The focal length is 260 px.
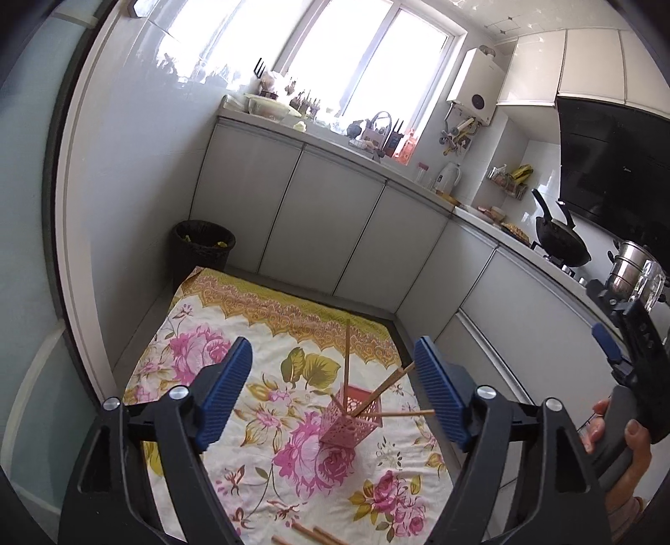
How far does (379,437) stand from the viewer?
43.5cm

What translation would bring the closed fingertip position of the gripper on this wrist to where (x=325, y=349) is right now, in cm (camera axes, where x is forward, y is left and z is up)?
(48.2, 2.2, -14.8)

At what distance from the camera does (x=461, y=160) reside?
1580 mm

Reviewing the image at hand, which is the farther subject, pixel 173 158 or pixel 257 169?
pixel 257 169

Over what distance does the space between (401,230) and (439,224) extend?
0.217 metres

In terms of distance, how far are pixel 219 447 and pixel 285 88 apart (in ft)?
5.641

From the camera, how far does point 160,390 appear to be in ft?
1.063

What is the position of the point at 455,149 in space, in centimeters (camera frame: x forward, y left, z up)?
(154.3, -86.1, 88.5)

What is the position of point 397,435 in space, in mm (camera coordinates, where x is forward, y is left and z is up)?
(451, -129, -335)

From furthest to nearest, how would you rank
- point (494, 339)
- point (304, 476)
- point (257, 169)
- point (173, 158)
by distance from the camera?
point (257, 169) > point (494, 339) > point (173, 158) > point (304, 476)

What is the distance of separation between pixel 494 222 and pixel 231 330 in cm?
152.9

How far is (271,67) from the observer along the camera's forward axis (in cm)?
121.2

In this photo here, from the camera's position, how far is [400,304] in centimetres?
144.3

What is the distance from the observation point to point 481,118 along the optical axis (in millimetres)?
1314

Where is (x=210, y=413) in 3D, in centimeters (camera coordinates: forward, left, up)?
(7.0, 4.2, -4.7)

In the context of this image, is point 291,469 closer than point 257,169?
Yes

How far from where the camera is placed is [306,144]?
96.8 cm

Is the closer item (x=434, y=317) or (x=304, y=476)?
(x=304, y=476)

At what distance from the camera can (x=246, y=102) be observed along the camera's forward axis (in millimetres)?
1022

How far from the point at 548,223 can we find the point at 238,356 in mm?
1154

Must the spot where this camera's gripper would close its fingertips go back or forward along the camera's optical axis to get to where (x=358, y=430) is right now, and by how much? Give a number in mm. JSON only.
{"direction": "forward", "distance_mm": 233}

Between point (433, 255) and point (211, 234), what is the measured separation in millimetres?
1079

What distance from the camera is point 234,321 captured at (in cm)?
54.7

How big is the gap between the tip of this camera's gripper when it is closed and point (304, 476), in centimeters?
33.9

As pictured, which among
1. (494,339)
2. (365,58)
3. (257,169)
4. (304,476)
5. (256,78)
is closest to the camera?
(304,476)

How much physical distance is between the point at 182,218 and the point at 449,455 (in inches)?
57.69

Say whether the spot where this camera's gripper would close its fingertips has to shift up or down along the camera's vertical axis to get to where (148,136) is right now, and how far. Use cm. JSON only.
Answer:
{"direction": "up", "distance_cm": 36.5}
